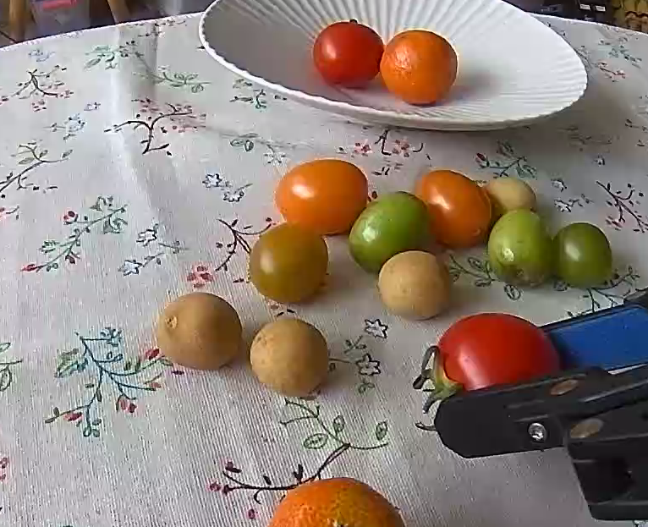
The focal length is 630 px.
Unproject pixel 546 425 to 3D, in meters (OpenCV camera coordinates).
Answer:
(0.050, 0.035, 0.133)

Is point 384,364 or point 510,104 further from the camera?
point 510,104

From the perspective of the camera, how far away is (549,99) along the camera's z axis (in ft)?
0.99

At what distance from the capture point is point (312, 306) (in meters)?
0.23

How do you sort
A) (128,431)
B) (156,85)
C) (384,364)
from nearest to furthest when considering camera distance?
(128,431)
(384,364)
(156,85)

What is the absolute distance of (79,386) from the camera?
201 mm

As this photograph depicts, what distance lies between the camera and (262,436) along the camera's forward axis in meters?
0.19

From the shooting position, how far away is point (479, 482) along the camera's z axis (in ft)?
0.61

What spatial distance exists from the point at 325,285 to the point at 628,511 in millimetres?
157

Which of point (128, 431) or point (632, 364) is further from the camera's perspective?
point (128, 431)

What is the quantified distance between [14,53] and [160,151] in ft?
0.62

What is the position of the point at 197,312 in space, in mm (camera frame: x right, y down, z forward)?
(-41, 15, 200)

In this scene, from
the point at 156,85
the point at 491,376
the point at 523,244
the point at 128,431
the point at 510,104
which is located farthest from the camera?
the point at 156,85

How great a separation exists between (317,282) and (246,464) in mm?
74

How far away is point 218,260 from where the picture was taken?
24.9cm

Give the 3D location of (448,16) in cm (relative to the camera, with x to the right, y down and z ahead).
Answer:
(7.9, -16.6, 38.9)

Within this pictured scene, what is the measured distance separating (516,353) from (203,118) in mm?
217

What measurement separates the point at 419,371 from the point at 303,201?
8.2 centimetres

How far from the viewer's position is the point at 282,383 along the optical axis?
0.640ft

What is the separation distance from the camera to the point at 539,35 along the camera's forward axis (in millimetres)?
359

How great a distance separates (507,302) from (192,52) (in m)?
0.26

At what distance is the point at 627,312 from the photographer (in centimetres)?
16.7
